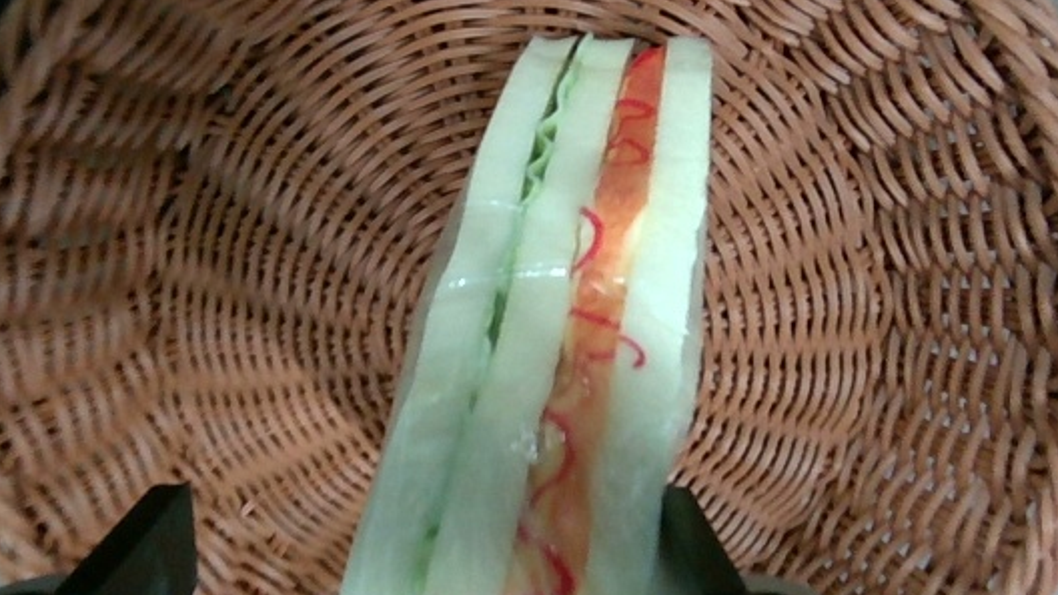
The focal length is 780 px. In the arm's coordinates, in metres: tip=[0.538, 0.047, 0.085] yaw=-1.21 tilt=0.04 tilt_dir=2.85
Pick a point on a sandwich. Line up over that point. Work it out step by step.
Sandwich: at (421, 549)
Where the gripper would land: (428, 497)
Offset right in the image ≈ 0.002 m
Offset up in the image ≈ 0.005 m, ignoring height (the point only appears below the landing spot because of the viewpoint)
Image right, in the arm's axes = (cos(yaw), sin(yaw)) = (cos(-1.21), sin(-1.21)) = (0.353, -0.936)
Image up, in the arm's axes = (-sin(yaw), cos(yaw)) = (0.936, 0.353)
Move = offset right × image right + offset up × image up = 0.002 × (0.353, -0.936) + 0.005 × (0.936, 0.353) = (0.005, 0.000) m
Goal = tip + move = (0.538, 0.047) + (0.005, 0.000) = (0.543, 0.047) m
Length of the move = √(0.005² + 0.000²) = 0.005 m
Lined up to begin with (within 0.02 m)? 0.005 < 0.02, so yes
